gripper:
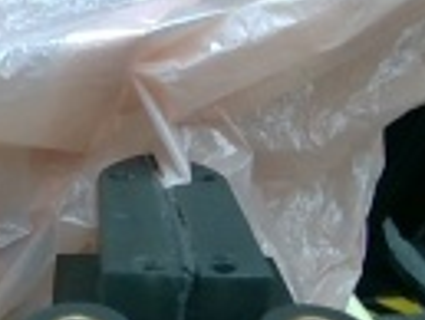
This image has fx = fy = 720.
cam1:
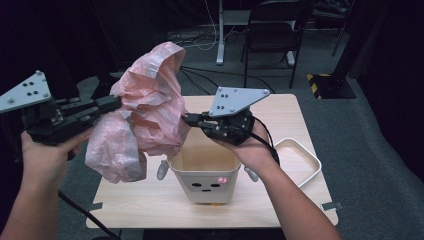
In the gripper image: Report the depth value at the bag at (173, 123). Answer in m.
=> 0.114 m
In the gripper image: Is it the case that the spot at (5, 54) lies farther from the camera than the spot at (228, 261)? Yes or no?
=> yes
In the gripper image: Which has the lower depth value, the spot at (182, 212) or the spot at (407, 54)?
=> the spot at (182, 212)
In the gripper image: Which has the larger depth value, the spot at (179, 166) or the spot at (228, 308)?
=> the spot at (179, 166)
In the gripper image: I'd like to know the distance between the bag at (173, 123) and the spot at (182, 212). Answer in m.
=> 0.025 m
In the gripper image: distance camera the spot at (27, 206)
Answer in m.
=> 0.122 m
